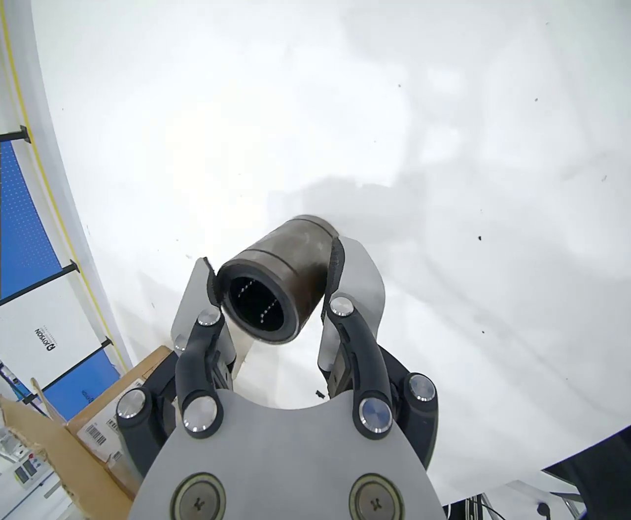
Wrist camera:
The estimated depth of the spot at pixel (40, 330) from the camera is 258 cm.
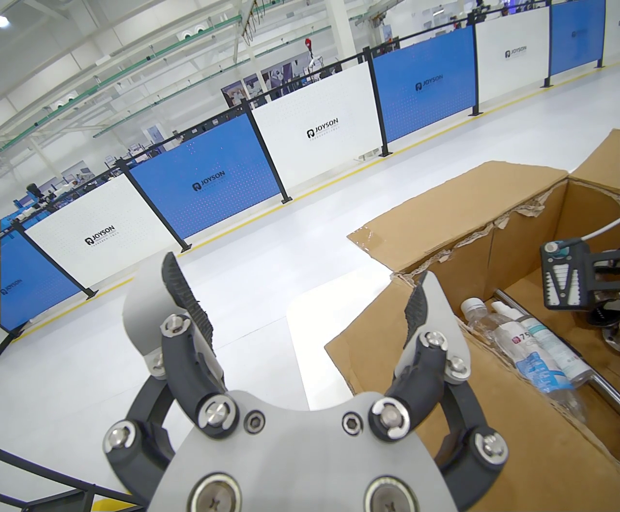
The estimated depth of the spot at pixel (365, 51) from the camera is 237 cm.
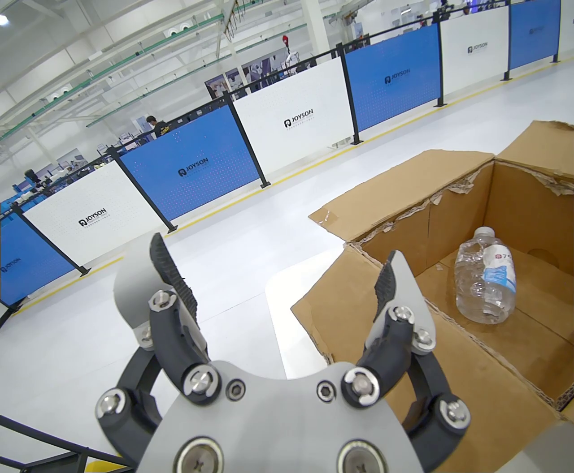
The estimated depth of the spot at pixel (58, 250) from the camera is 272 cm.
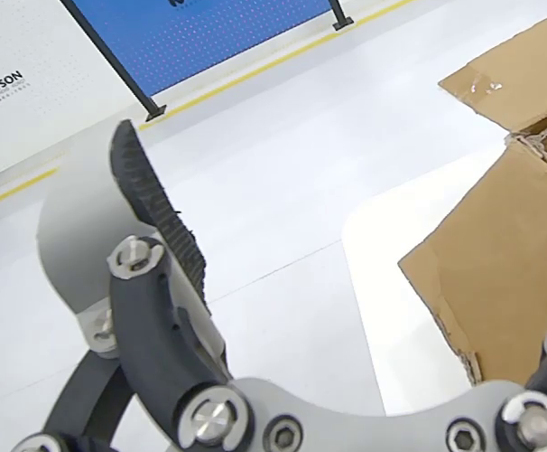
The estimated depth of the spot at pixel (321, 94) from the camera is 216 cm.
